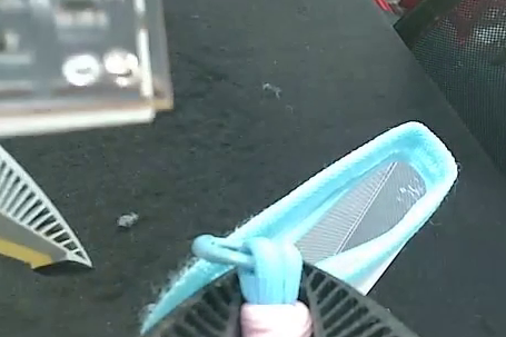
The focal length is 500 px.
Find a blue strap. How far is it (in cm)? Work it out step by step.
Position in the image: (269, 266)
Opposite edges: (245, 298), (248, 241)
Apparent span = sqrt((248 - 245)^2 + (298 - 241)^2) = 57 px
Actual span ≈ 1.3 cm
Depth = focal length * actual span / apparent span = 500 * 1.3 / 57 = 11.4 cm
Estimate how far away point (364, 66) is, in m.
0.521
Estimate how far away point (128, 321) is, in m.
0.313
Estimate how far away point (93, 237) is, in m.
0.331
